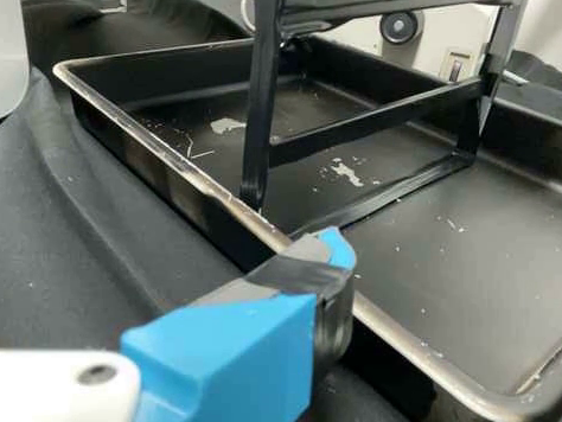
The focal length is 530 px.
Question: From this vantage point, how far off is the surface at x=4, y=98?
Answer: 37.5 cm

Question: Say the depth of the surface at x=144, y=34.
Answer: 62.6 cm

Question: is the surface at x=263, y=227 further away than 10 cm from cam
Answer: yes

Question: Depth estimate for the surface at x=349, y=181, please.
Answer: 37.5 cm

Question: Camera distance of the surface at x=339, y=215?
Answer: 33.2 cm

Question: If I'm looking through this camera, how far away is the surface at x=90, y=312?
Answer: 24.3 cm

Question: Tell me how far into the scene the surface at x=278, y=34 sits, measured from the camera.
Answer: 21.5 cm

